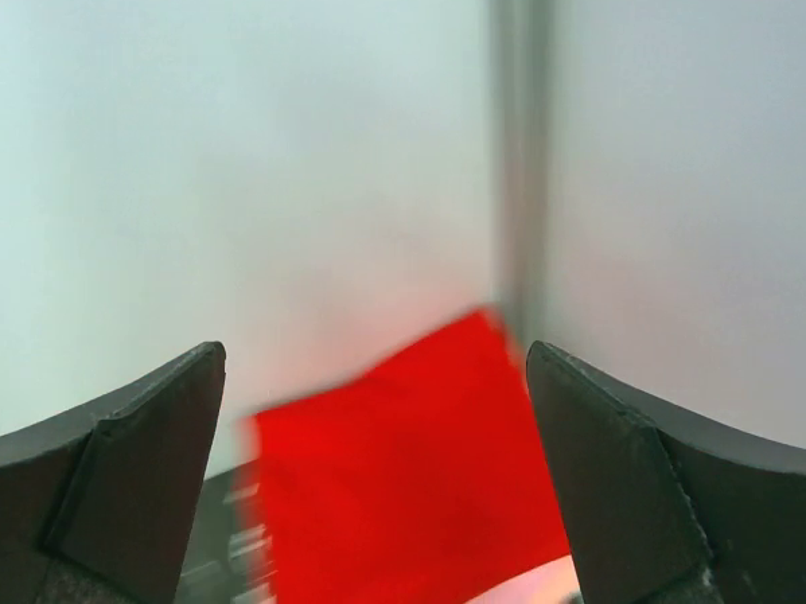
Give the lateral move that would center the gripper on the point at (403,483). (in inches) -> right by 0.8
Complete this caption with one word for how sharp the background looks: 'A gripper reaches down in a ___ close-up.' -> Blurry
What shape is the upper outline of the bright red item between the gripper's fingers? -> Slanted, with a pointed corner
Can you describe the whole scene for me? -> Two dark gripper fingers come in from the lower left and lower right, with a bright red item between them. Behind it are pale, whitish surfaces that meet at a greyish vertical strip, and everything beyond the fingers is out of focus.
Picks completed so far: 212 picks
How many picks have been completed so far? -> So far, 212 picks have been completed.
